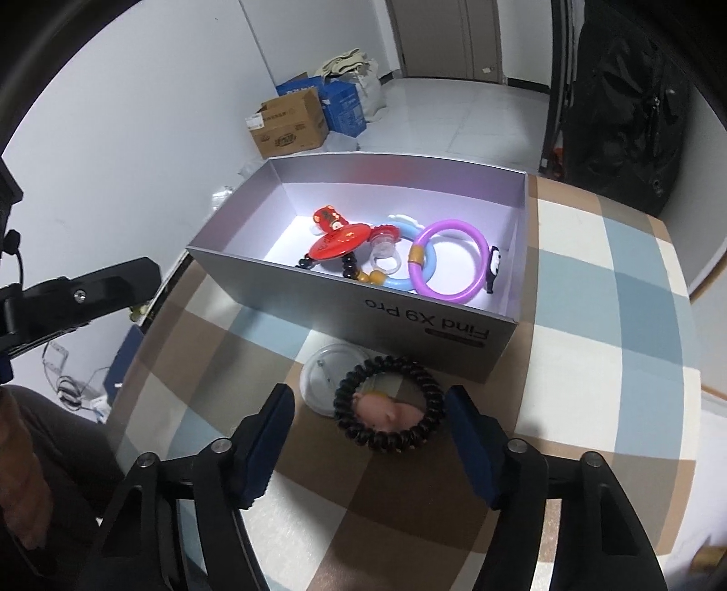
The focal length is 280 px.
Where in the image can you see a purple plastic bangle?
[450,262]

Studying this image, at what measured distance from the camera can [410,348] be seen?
5.15 inches

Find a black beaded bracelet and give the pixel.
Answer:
(389, 405)

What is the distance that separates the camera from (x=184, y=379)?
169mm

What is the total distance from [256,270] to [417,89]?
2.127m

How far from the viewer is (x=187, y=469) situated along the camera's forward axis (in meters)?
0.062

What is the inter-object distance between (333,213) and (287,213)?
1.98 inches

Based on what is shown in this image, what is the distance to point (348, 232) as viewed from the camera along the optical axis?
170 millimetres

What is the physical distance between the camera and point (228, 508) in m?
0.048

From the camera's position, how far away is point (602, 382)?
11.3 centimetres

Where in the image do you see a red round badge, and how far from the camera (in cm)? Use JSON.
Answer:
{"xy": [339, 241], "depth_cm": 16.6}

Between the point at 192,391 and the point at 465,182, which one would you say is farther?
the point at 192,391

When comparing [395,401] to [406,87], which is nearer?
[395,401]

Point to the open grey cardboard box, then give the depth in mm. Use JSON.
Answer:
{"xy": [432, 318], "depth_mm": 98}

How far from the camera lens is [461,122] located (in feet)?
3.645

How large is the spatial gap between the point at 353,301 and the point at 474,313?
0.157 ft

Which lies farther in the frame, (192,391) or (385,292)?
(192,391)

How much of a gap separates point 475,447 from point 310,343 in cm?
11.3

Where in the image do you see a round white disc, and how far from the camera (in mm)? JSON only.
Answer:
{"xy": [318, 378], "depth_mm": 150}

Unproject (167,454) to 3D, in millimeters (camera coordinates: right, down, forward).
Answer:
(-142, 97, 140)

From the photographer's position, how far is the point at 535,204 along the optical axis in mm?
188

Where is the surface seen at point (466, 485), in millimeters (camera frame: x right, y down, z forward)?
(44, 79, 108)
